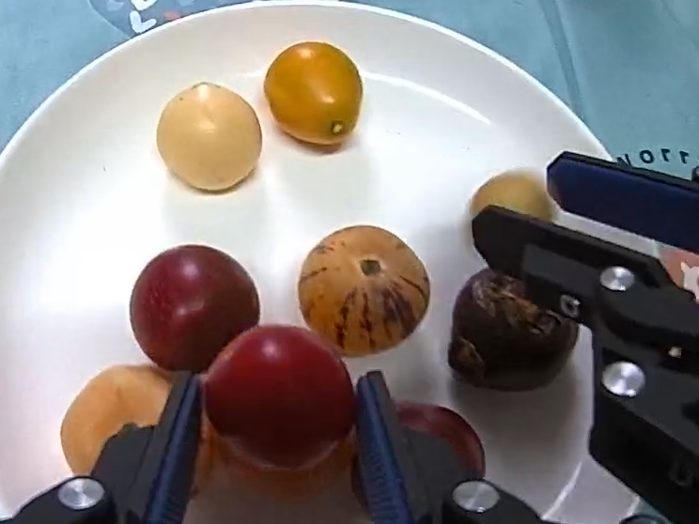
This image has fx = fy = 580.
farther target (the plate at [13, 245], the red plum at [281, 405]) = the plate
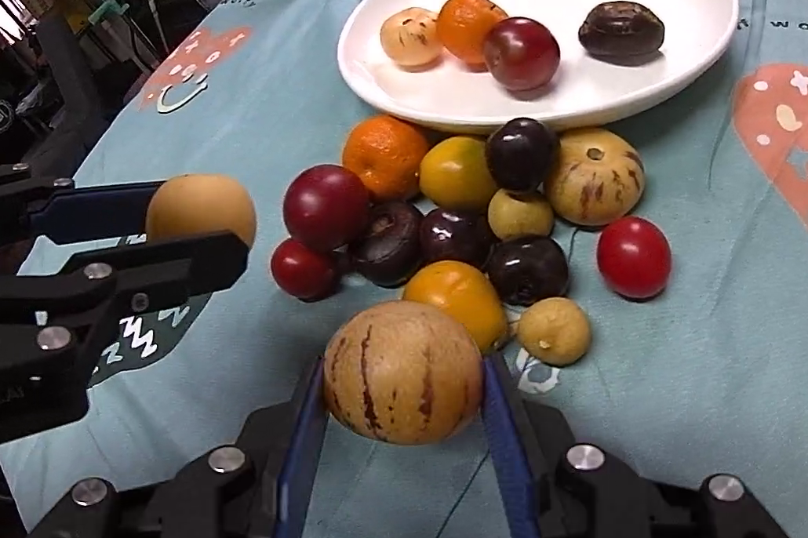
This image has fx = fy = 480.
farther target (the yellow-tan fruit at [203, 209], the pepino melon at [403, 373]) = the yellow-tan fruit
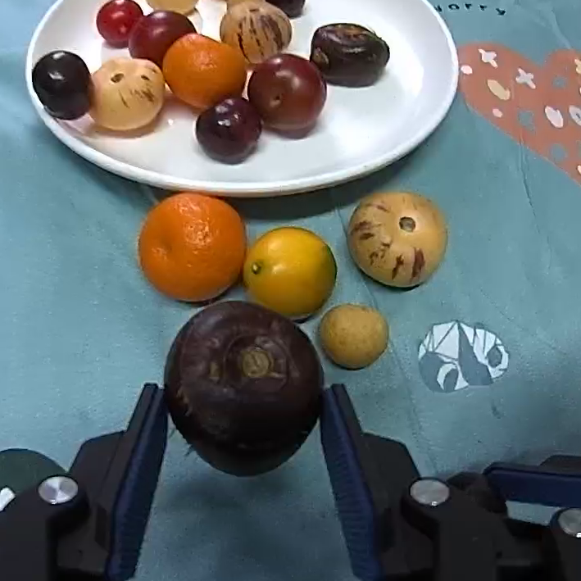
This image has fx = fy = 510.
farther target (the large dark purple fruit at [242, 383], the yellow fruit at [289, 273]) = the yellow fruit
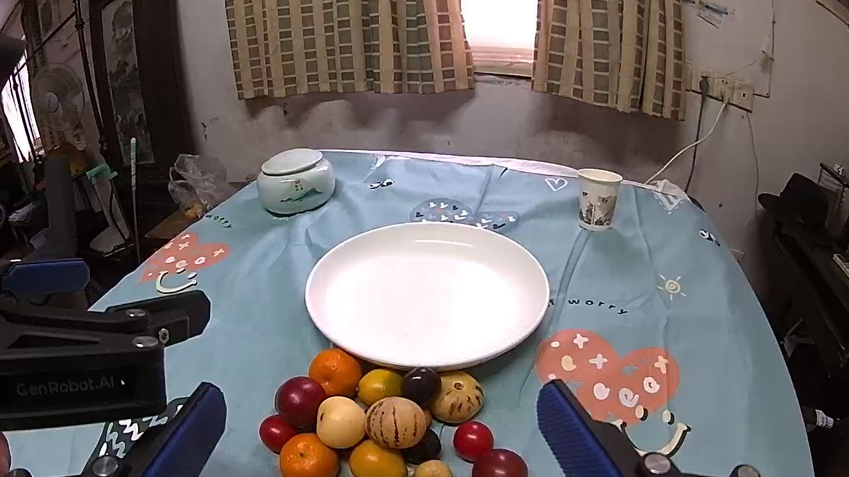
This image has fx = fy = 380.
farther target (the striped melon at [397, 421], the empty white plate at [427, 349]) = the empty white plate
